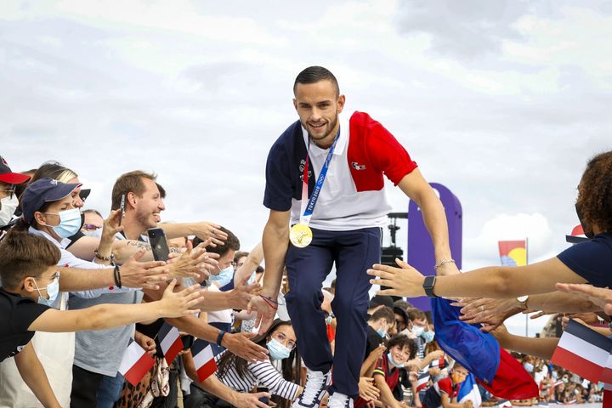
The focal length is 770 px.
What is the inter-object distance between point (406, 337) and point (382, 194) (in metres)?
4.49

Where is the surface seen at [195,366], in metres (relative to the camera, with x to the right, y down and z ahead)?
(-1.00, 1.46, 6.92)

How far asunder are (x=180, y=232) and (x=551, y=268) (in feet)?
10.8

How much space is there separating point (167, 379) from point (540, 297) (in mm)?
3165

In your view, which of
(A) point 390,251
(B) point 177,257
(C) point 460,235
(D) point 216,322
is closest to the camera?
(B) point 177,257

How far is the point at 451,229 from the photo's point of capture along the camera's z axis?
19984mm

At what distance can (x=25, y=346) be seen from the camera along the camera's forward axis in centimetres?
467

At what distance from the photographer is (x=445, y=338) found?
199 inches

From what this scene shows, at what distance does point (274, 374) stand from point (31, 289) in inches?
122

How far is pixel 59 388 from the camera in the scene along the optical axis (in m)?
5.06

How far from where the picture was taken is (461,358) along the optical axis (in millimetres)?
5070

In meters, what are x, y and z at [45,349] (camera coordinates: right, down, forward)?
(-1.72, 0.96, 5.07)

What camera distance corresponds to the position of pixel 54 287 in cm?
461

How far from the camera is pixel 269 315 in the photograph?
5.59 metres

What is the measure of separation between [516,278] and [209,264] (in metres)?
1.99

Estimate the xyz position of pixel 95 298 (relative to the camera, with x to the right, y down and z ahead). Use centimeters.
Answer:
(-153, 69, 559)

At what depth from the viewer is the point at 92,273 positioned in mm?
4816

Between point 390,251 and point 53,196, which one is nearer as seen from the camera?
point 53,196

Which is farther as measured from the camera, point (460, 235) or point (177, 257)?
point (460, 235)

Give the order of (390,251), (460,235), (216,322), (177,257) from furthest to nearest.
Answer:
1. (390,251)
2. (460,235)
3. (216,322)
4. (177,257)

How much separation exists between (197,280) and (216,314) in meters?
1.35

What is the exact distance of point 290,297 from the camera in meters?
5.14

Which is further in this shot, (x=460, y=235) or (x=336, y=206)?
(x=460, y=235)
